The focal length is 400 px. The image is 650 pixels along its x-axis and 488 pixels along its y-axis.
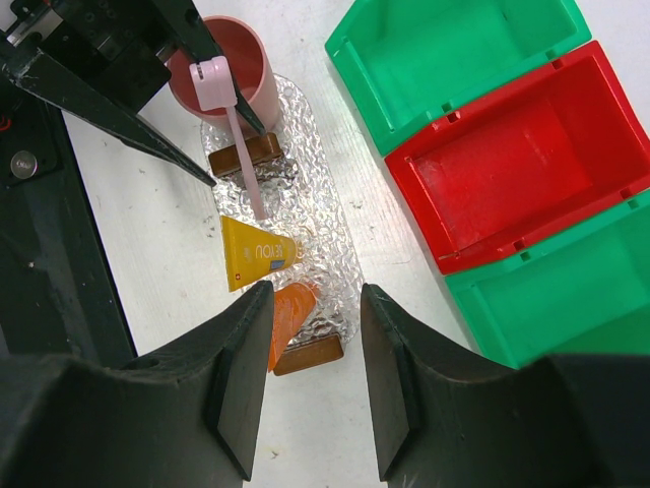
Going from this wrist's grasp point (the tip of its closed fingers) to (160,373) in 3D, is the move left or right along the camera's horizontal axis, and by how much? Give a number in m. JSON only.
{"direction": "left", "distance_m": 0.024}

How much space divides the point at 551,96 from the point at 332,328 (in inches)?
11.50

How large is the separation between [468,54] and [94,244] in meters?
0.430

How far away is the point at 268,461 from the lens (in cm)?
40.3

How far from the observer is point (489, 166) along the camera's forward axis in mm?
385

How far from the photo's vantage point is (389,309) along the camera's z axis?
11.3 cm

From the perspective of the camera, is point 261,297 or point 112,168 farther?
point 112,168

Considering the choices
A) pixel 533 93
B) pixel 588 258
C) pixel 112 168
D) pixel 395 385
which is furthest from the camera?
pixel 112 168

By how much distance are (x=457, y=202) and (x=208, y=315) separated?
27.4 centimetres

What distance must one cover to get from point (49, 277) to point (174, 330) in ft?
0.495

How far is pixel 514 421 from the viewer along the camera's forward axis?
40mm

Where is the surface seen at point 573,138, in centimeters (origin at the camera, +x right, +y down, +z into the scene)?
(23.4, -9.7, 36.9)

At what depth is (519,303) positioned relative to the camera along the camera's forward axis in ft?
1.243

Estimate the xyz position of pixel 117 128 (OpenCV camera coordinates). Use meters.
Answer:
(-0.118, -0.065, 0.228)

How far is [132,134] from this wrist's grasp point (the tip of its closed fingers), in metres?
0.160

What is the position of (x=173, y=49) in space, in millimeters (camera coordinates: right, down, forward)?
(-99, -128, 262)

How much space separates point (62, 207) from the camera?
42.6cm

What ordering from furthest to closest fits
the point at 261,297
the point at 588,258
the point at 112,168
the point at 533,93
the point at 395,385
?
the point at 112,168 > the point at 588,258 > the point at 533,93 > the point at 261,297 > the point at 395,385

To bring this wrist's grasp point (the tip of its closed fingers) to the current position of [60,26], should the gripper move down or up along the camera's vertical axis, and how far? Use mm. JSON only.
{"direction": "up", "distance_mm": 130}

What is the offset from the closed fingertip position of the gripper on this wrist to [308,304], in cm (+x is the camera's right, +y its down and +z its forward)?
(-0.9, 3.1, 17.2)

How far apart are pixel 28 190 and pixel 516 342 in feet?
1.734

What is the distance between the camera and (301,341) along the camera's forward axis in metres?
0.330

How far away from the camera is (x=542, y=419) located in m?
0.035

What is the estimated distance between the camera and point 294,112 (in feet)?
1.322

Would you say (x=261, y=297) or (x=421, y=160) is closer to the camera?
(x=261, y=297)
